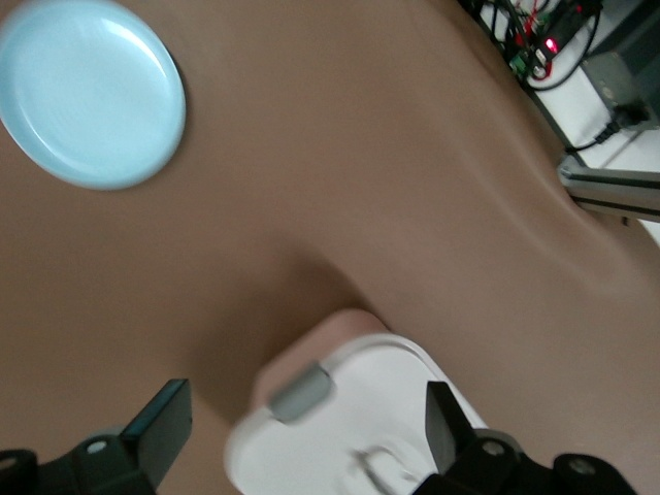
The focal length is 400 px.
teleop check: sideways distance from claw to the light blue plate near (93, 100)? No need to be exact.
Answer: 25 centimetres to the left
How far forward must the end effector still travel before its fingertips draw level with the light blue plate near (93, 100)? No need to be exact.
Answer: 28 centimetres
